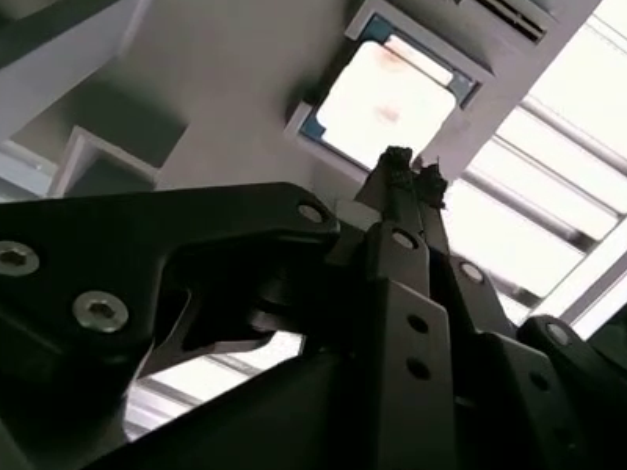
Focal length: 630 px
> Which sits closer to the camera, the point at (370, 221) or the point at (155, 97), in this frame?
point at (370, 221)
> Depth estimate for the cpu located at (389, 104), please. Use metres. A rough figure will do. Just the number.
0.24
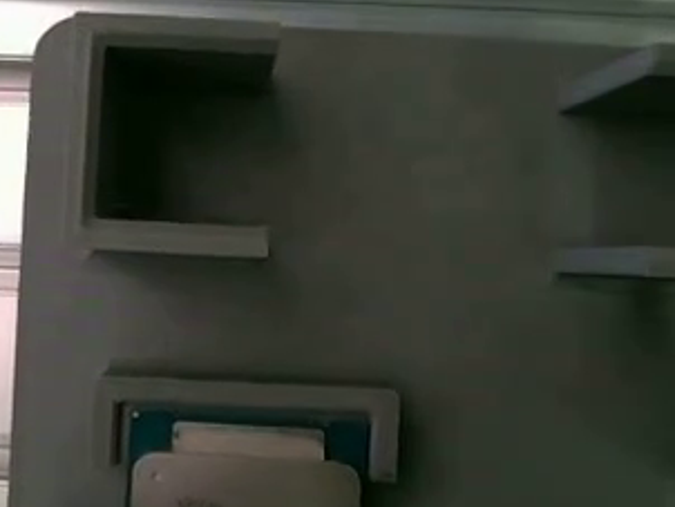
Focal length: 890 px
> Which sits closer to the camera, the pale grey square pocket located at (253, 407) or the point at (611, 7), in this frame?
pale grey square pocket located at (253, 407)
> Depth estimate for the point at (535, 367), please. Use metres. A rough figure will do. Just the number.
0.19
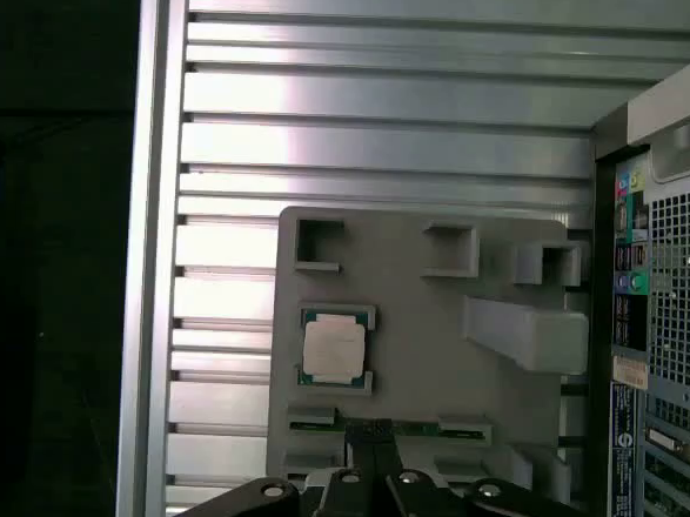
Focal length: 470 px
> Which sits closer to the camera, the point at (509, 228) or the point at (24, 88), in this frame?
point at (509, 228)
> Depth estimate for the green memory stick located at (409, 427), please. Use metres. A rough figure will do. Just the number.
0.34
